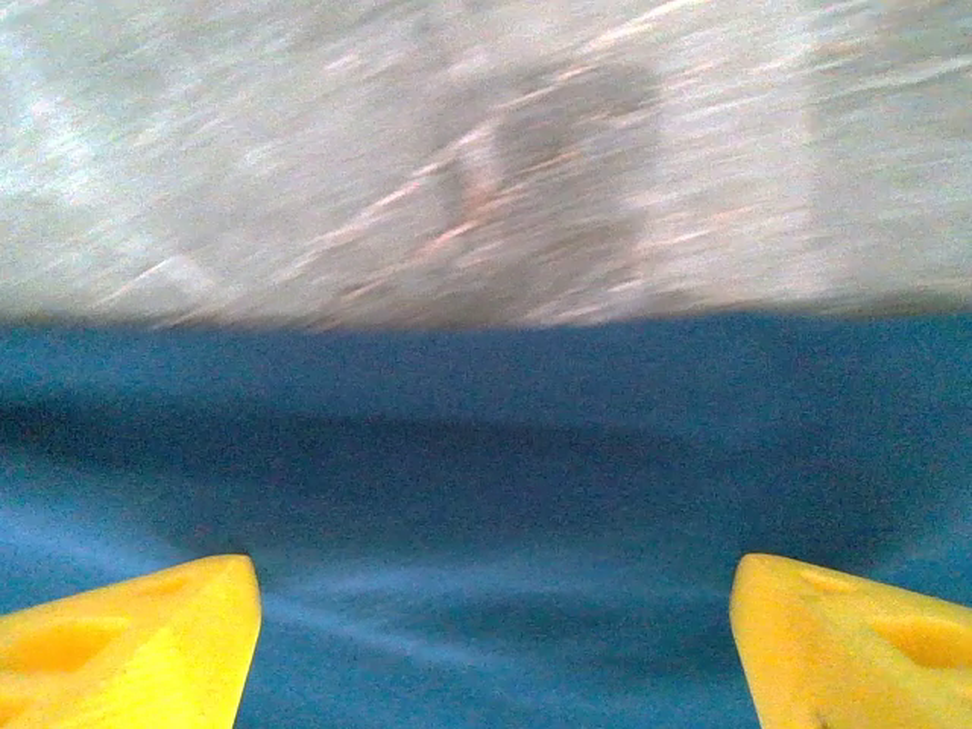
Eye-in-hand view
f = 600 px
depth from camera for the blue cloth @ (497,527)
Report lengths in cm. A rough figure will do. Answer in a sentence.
It's 11 cm away.
